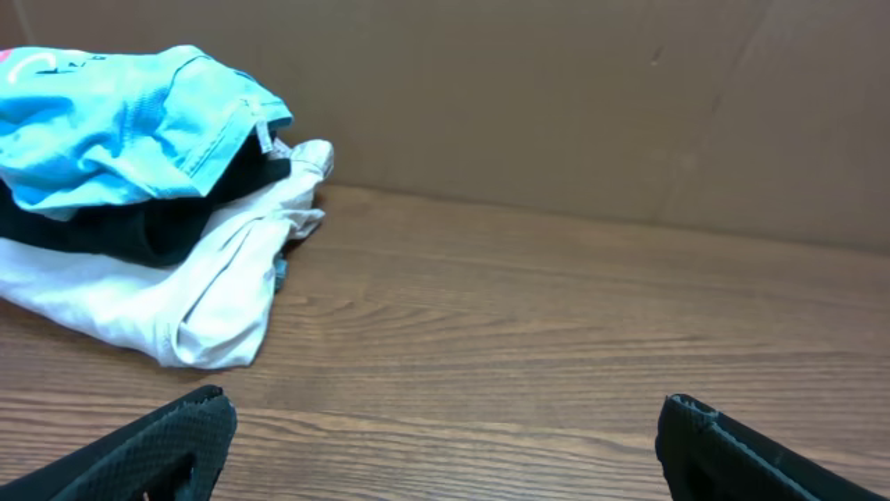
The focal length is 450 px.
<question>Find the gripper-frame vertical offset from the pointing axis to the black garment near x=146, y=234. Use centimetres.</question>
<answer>5.2 down</answer>
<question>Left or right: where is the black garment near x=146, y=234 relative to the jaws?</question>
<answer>left</answer>
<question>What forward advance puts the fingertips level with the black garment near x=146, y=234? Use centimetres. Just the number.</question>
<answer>20.8</answer>
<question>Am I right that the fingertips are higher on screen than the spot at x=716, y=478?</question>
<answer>yes</answer>
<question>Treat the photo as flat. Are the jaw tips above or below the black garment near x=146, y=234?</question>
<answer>below</answer>
